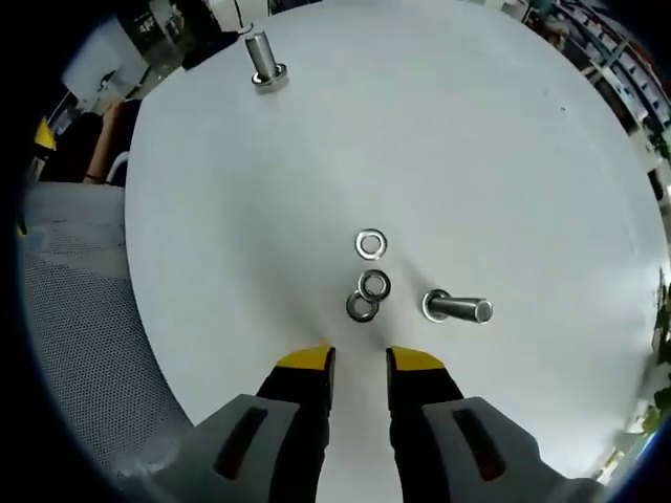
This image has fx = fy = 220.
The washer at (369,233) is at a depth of 5.3 inches.
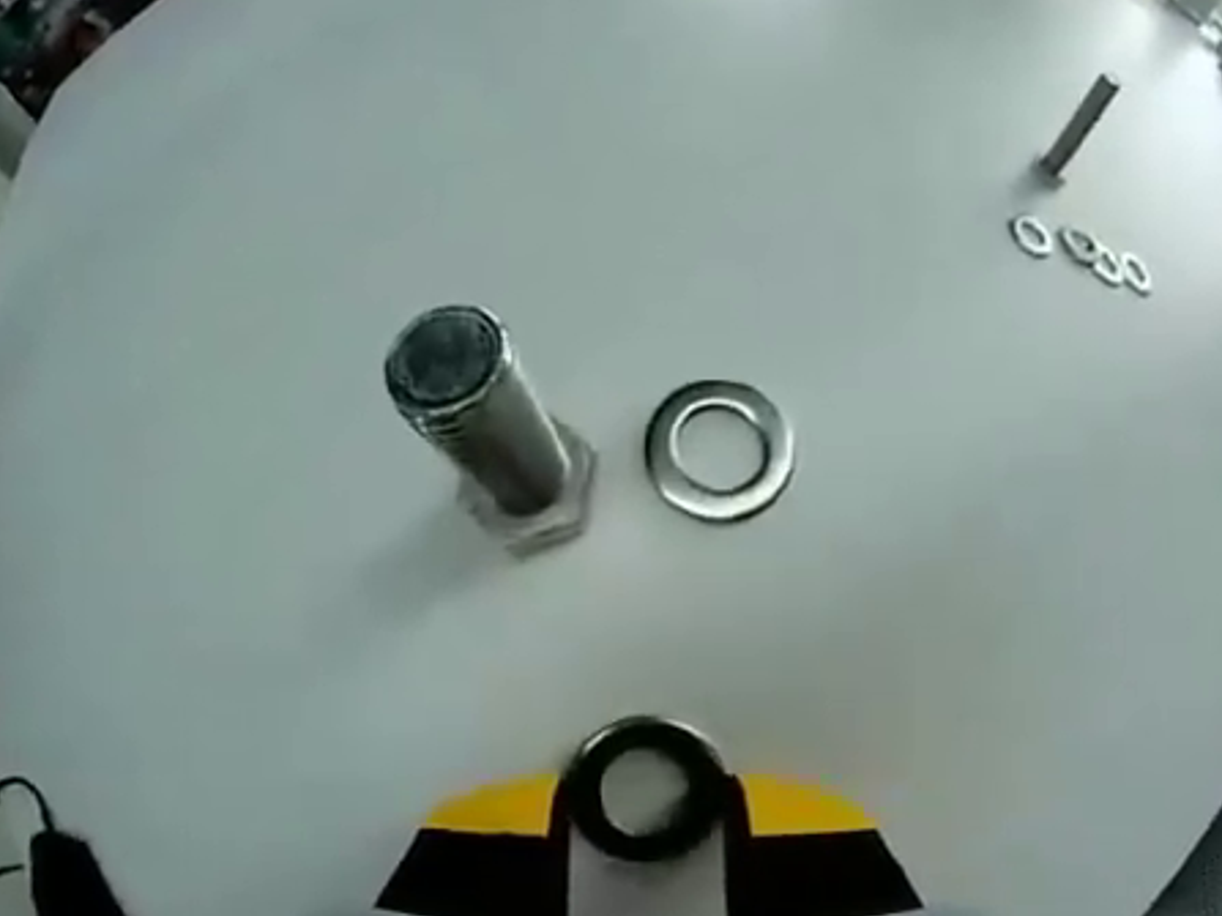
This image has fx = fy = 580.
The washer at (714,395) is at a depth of 5.7 inches.
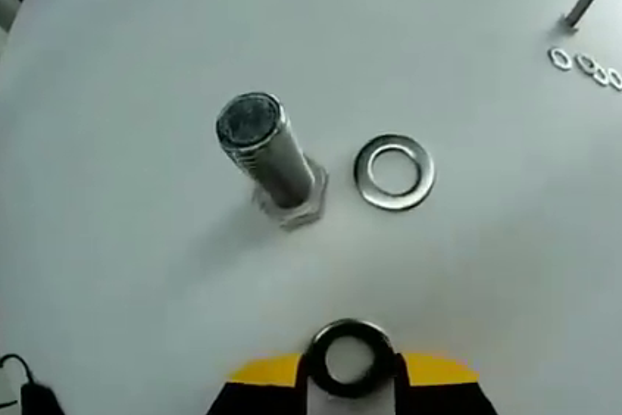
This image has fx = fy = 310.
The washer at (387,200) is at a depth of 5.5 inches.
